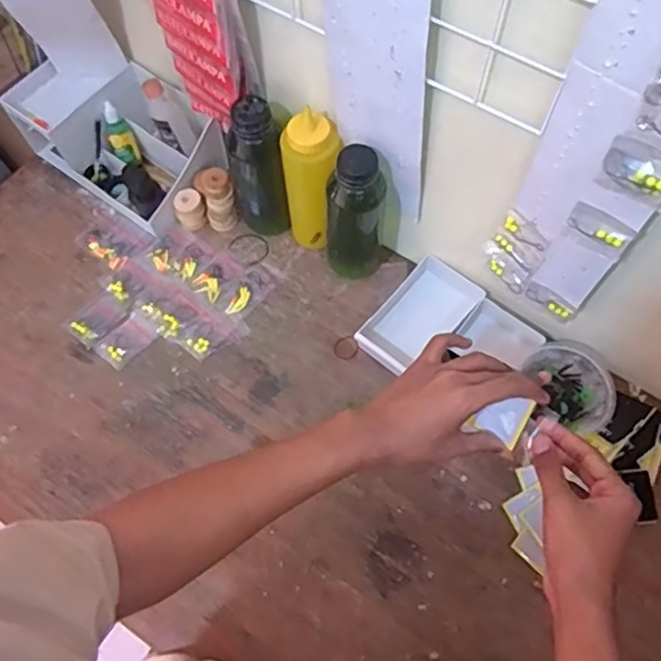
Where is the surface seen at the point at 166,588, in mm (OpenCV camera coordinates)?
(-110, 174, 423)

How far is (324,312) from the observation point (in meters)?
0.731

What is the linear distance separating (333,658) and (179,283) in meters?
0.438

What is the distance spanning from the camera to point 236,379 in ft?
2.299

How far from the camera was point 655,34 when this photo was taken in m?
0.343

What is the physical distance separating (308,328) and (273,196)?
156 millimetres

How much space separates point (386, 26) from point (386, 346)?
37.0 cm

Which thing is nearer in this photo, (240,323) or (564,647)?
(564,647)

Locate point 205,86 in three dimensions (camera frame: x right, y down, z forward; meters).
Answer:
(-0.134, -0.261, 0.656)

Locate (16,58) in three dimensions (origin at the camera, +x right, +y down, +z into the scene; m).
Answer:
(-0.391, -0.340, 0.767)

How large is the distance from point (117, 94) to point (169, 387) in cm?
37.4

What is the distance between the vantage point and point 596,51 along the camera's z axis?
37.8 cm

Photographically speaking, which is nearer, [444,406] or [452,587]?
[444,406]

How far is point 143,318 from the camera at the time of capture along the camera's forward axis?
72.9 centimetres

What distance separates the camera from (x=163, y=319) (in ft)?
2.359

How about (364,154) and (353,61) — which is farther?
(364,154)

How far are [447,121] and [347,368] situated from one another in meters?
0.290

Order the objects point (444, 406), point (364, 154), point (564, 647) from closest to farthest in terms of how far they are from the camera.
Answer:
1. point (564, 647)
2. point (444, 406)
3. point (364, 154)

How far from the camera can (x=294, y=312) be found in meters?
0.730

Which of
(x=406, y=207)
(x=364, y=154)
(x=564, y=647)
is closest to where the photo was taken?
(x=564, y=647)

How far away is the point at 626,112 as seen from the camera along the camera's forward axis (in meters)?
0.389

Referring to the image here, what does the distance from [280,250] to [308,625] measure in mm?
414

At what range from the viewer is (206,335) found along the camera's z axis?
708 millimetres
